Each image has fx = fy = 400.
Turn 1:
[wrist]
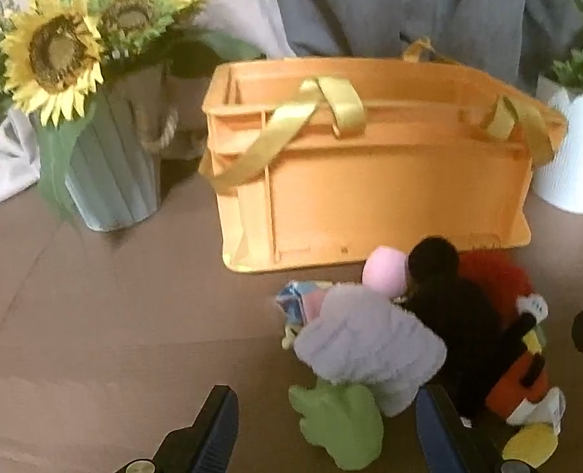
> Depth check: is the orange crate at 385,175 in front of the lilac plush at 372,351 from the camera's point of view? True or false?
false
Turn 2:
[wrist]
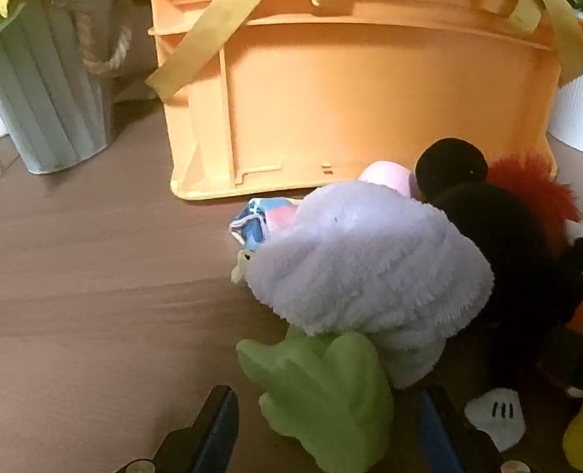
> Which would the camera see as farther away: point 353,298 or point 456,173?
point 456,173
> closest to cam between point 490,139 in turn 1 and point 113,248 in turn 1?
point 490,139 in turn 1
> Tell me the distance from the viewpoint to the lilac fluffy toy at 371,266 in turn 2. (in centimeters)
10.9 centimeters
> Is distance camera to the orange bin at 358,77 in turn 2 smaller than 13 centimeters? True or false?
false
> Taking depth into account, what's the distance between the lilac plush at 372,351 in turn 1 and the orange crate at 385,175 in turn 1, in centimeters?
15.3 centimeters
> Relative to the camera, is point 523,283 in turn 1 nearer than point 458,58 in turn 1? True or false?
true
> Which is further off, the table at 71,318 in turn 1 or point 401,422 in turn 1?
the table at 71,318 in turn 1
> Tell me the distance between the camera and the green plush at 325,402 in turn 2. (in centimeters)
10.5 centimeters
